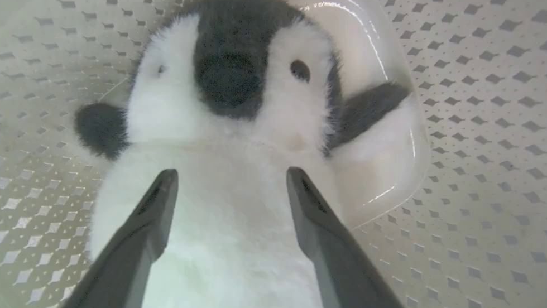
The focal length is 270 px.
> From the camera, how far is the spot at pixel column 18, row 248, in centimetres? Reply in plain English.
The estimated depth of the spot at pixel column 18, row 248 from the camera is 12.9 centimetres.
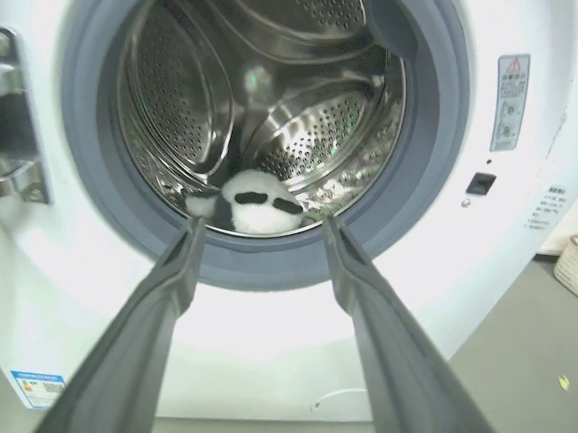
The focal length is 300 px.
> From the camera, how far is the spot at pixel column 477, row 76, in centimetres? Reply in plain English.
The estimated depth of the spot at pixel column 477, row 76 from the camera is 23.8 centimetres.
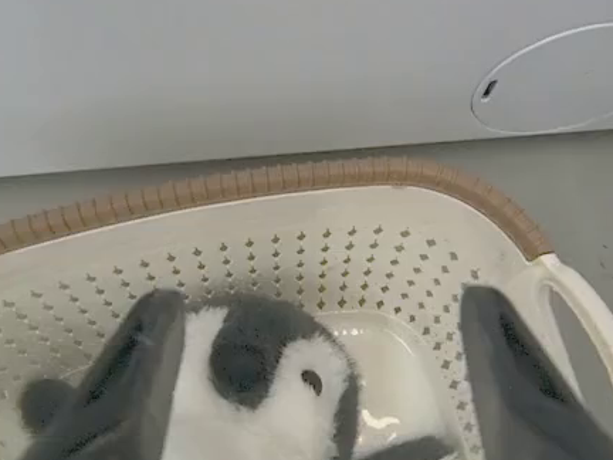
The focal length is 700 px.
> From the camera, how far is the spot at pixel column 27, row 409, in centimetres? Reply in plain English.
The estimated depth of the spot at pixel column 27, row 409 from the camera is 37.1 centimetres.
